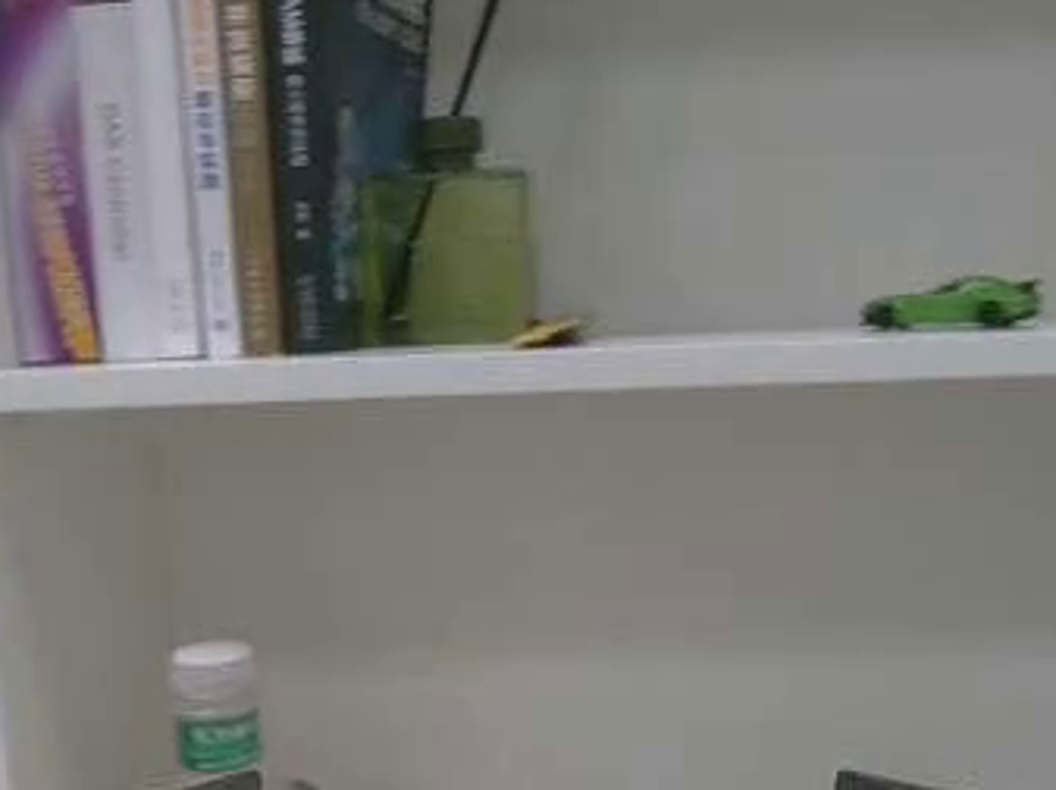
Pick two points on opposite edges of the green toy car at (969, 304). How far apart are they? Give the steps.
Physical span ≈ 7.8 cm
Opposite edges: (869, 304), (1041, 304)
Apparent span = 1041 - 869 = 172 px
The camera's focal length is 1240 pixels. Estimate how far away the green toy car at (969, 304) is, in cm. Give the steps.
Depth = focal length * physical span / apparent span = 1240 * 7.8 / 172 = 56.2 cm
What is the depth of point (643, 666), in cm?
80.4
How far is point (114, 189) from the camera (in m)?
0.596
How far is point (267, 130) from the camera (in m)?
0.581
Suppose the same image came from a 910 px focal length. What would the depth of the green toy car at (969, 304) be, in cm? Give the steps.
Depth = focal length * physical span / apparent span = 910 * 7.8 / 172 = 41.3 cm
